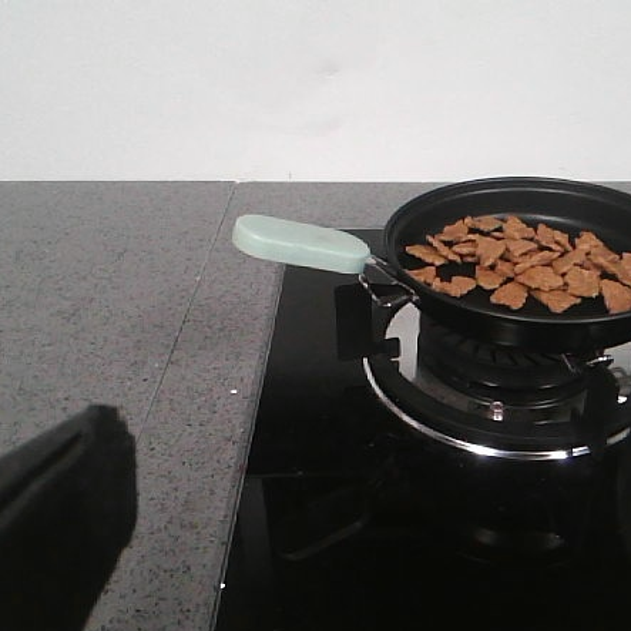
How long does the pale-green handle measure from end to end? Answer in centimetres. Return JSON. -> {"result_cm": 6.3}
